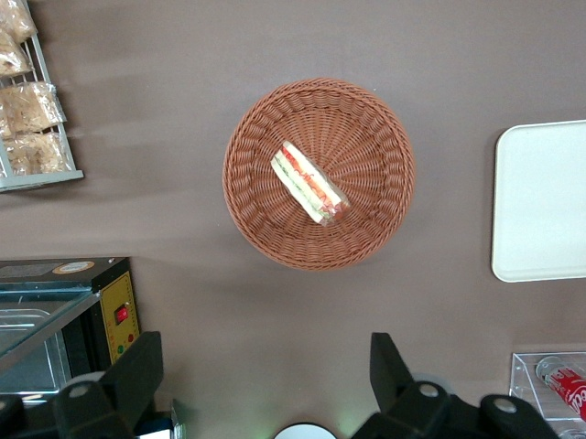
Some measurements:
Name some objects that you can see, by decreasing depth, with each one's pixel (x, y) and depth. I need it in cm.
clear plastic container: [525, 383], 66.7 cm
white rectangular tray: [539, 230], 60.2 cm
red soda can: [569, 384], 60.0 cm
brown wicker basket: [359, 143], 56.8 cm
gray wire rack: [31, 47], 56.6 cm
packaged bread: [43, 153], 56.3 cm
clear plastic container: [45, 370], 55.6 cm
packaged bread: [31, 106], 54.9 cm
packaged bread: [307, 183], 50.4 cm

